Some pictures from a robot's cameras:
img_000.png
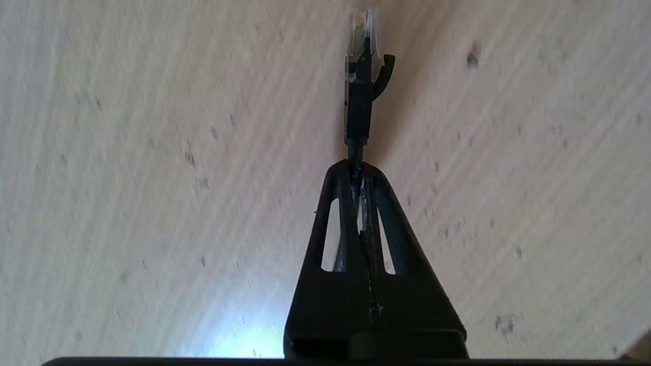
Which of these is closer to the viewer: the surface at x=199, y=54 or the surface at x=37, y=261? the surface at x=199, y=54
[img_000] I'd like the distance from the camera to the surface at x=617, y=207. 13.3 cm
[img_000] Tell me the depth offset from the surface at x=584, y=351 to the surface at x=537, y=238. -3.1 cm
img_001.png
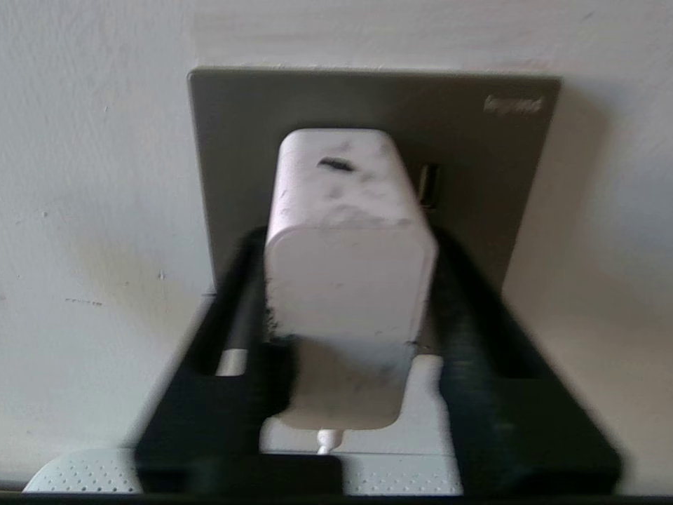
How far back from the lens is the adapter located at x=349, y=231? 8.5 cm
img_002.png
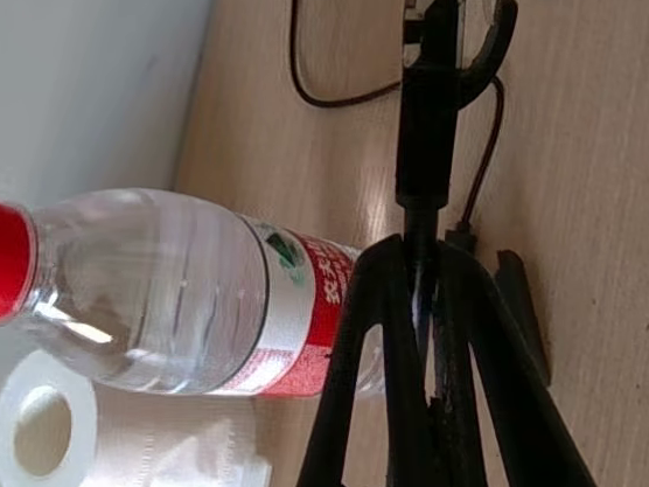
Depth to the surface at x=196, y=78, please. 49.7 cm
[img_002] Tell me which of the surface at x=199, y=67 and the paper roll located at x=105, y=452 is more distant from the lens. the surface at x=199, y=67
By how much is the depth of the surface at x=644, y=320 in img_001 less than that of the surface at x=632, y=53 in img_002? 15.9 cm
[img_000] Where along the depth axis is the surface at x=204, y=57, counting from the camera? 11.8 cm
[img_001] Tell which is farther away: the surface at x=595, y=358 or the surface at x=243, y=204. the surface at x=595, y=358
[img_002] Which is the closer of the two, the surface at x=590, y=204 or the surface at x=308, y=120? the surface at x=590, y=204
